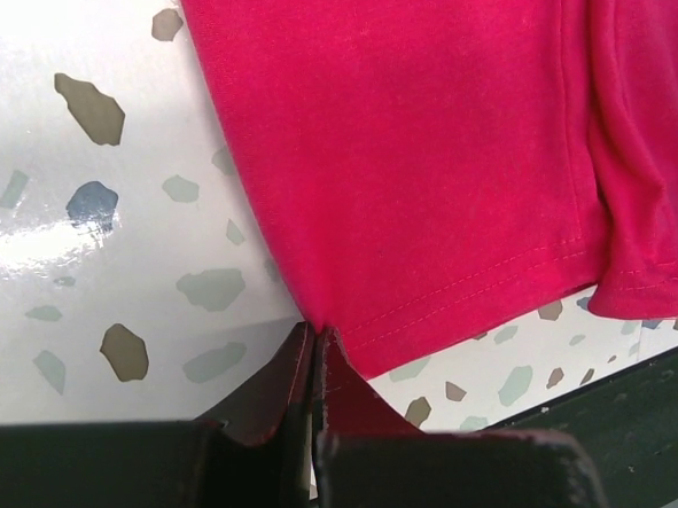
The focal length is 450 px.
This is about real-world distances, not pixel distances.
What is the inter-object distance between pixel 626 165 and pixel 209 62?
139 millimetres

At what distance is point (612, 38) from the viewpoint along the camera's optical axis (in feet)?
0.461

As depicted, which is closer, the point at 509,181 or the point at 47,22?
the point at 47,22

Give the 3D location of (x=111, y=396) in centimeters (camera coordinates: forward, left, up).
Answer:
(13.9, 7.1, -4.5)

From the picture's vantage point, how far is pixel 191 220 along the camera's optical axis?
12.9 centimetres

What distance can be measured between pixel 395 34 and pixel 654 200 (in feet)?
0.346

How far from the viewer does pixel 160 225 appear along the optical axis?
12.7 centimetres

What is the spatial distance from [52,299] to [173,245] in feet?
0.118

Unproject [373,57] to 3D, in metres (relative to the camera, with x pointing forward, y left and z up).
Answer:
(0.128, -0.010, 0.056)

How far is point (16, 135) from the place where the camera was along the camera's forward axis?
0.358 ft

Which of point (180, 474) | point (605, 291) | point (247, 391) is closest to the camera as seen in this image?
point (180, 474)

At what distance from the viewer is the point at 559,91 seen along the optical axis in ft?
0.484

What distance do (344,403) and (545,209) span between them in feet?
0.381

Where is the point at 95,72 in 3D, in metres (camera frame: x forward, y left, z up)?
(0.110, 0.060, 0.045)

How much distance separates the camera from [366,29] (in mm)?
125

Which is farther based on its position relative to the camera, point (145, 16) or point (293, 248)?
point (293, 248)

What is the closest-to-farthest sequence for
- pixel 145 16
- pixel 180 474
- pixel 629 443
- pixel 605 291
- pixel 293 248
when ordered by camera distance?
pixel 180 474 < pixel 145 16 < pixel 293 248 < pixel 605 291 < pixel 629 443

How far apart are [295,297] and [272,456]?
9.7cm

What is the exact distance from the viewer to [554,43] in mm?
142

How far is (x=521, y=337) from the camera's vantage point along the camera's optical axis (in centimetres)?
18.7

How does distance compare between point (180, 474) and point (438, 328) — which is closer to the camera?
point (180, 474)

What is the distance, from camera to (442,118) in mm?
140

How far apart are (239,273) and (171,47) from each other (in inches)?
2.55
